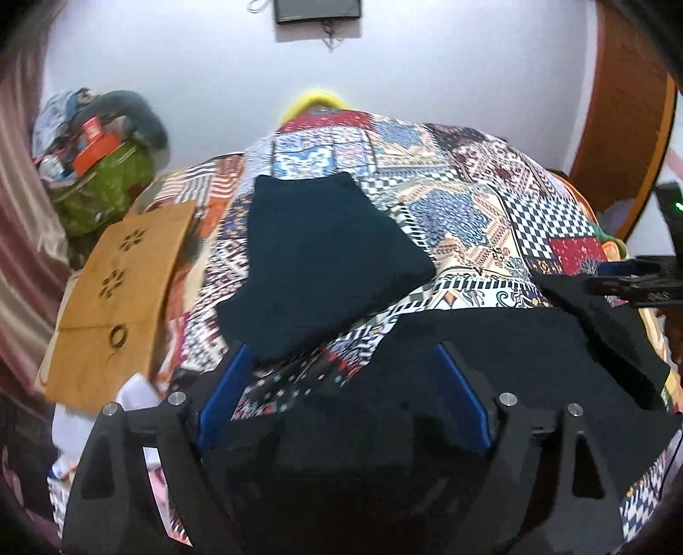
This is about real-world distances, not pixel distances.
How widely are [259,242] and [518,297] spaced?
13.74 inches

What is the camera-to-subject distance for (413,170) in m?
0.501

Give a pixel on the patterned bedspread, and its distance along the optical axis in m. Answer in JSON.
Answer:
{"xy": [469, 192], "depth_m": 0.369}

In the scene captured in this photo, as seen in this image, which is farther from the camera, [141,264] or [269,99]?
[269,99]

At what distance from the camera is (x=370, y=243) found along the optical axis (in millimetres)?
320

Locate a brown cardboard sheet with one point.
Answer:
(115,290)

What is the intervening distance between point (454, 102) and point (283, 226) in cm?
144.8

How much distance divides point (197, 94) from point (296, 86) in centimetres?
52.4

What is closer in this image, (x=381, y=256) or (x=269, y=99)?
(x=381, y=256)

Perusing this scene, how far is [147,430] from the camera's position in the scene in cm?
5.0

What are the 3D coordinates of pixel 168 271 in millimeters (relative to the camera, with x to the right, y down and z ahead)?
(-318, -8, 402)

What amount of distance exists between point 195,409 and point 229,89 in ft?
4.740

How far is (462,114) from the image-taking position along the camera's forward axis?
125.9cm

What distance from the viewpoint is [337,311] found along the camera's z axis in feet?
0.908

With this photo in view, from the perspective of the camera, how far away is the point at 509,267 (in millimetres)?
290

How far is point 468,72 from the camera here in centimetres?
104.5

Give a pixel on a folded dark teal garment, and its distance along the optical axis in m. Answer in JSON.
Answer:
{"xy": [320, 255], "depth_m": 0.338}

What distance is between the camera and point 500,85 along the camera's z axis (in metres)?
1.093

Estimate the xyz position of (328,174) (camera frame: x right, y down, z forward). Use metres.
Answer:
(-0.031, -0.209, 0.516)

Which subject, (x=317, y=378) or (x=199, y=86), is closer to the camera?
(x=317, y=378)
